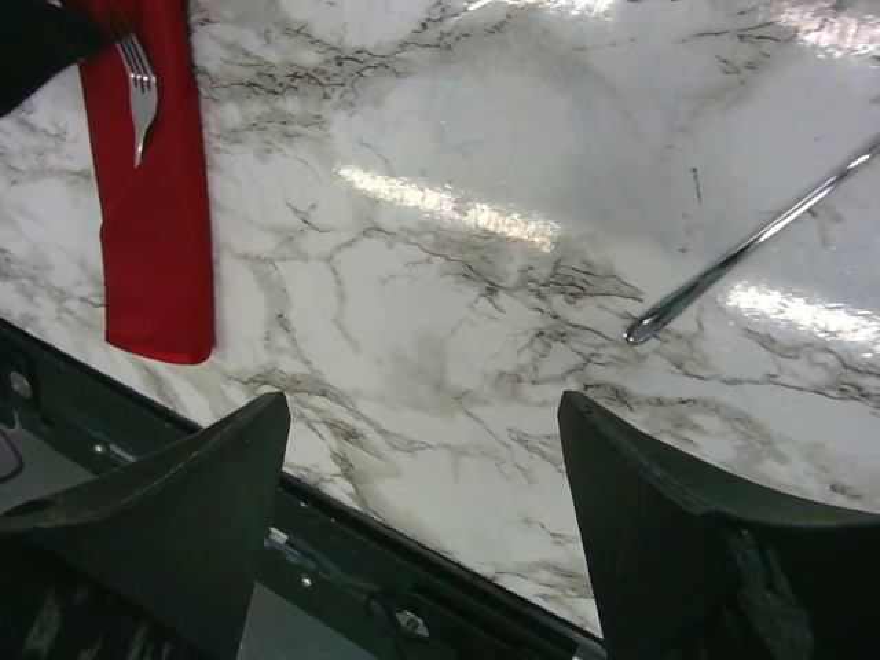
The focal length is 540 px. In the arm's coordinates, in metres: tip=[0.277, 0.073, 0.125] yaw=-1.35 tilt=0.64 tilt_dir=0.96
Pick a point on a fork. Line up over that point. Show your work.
Fork: pixel (142, 79)
Going straight down, the gripper lands at: (542, 286)
Gap right in the picture ≈ -0.212 m
Gap up in the picture ≈ 0.090 m
Picture right, in the arm's axes = (cos(yaw), sin(yaw)) = (cos(-1.35), sin(-1.35)) = (0.219, -0.976)
Picture up, in the arm's axes = (-sin(yaw), cos(yaw)) = (0.976, 0.219)
Move = gap right × picture right + gap up × picture up = -0.212 × (0.219, -0.976) + 0.090 × (0.976, 0.219) = (0.041, 0.227) m
Target = tip + move = (0.277, 0.073) + (0.041, 0.227) = (0.318, 0.300) m
Distance to move = √(0.041² + 0.227²) = 0.231 m
Already lined up (within 0.02 m)? 0.231 ≥ 0.02, so no
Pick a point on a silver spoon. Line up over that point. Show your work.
Silver spoon: pixel (655, 319)
Going straight down, the gripper lands at: (542, 286)
Gap right in the picture ≈ 0.048 m
Gap up in the picture ≈ -0.008 m
Picture right, in the arm's axes = (cos(yaw), sin(yaw)) = (cos(-1.35), sin(-1.35)) = (0.219, -0.976)
Picture up, in the arm's axes = (-sin(yaw), cos(yaw)) = (0.976, 0.219)
Move = gap right × picture right + gap up × picture up = 0.048 × (0.219, -0.976) + (-0.008) × (0.976, 0.219) = (0.003, -0.049) m
Target = tip + move = (0.277, 0.073) + (0.003, -0.049) = (0.280, 0.024) m
Distance to move = √(0.003² + (-0.049)²) = 0.049 m
Already lined up (within 0.02 m)? 0.049 ≥ 0.02, so no
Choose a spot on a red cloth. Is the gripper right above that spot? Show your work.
Red cloth: pixel (154, 205)
Going straight down, the gripper lands at: (542, 286)
Gap right in the picture ≈ -0.219 m
Gap up in the picture ≈ 0.025 m
Picture right, in the arm's axes = (cos(yaw), sin(yaw)) = (cos(-1.35), sin(-1.35)) = (0.219, -0.976)
Picture up, in the arm's axes = (-sin(yaw), cos(yaw)) = (0.976, 0.219)
Move = gap right × picture right + gap up × picture up = -0.219 × (0.219, -0.976) + 0.025 × (0.976, 0.219) = (-0.024, 0.219) m
Target = tip + move = (0.277, 0.073) + (-0.024, 0.219) = (0.253, 0.292) m
Distance to move = √((-0.024)² + 0.219²) = 0.220 m
Lined up (within 0.02 m)? 0.220 ≥ 0.02, so no
